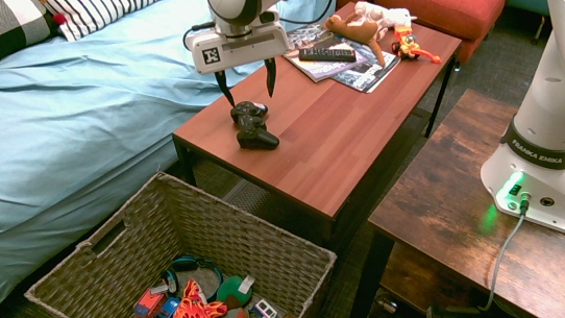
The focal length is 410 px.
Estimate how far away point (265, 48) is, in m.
0.862
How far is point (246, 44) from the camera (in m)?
0.844
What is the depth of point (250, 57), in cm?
86.1
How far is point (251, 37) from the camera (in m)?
0.840
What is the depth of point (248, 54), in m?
0.856
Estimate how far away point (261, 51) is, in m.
0.863
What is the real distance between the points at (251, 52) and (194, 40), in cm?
11.5
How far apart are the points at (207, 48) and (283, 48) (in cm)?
15.6
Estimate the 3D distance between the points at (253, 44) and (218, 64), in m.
0.084
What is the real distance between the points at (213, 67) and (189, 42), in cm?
6.5
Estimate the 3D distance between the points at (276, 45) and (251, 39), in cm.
5.5
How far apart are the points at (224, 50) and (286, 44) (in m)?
0.129
